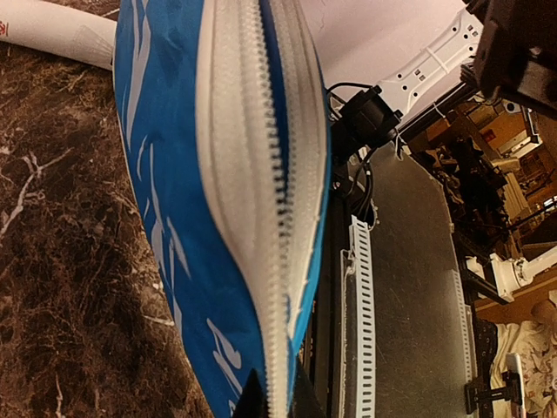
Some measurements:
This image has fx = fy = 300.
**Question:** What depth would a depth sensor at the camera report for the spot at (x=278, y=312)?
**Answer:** 2.6 inches.

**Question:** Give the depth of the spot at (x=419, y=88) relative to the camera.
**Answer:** 14.3 inches.

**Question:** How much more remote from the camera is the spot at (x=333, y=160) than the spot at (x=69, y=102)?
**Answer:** 8.7 inches.

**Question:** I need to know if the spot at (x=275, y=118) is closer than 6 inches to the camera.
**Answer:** Yes.

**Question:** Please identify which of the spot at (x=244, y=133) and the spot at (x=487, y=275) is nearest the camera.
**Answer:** The spot at (x=244, y=133).

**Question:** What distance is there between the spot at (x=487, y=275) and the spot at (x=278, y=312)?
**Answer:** 37.4 inches.

